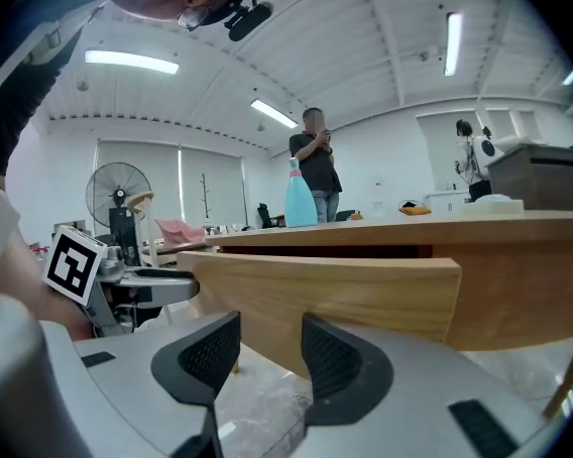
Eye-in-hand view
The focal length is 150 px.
- How far into the scene is the spot at (x=367, y=166), counting from the camera?
- 3.04 m
- I want to know how far the spot at (x=185, y=149) is from the spot at (x=173, y=284).
- 3.80 m
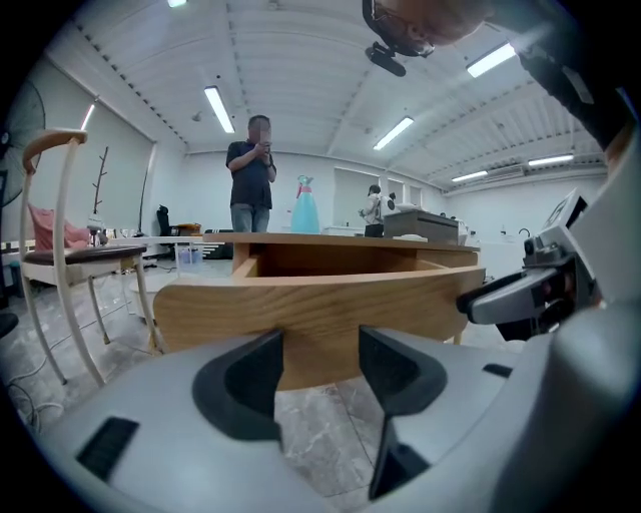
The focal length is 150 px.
- How far into the scene is the spot at (x=194, y=193), counting from the camera?
- 2.85 m
- I want to know how far the spot at (x=436, y=171) is from the spot at (x=363, y=140).
- 2.79 m
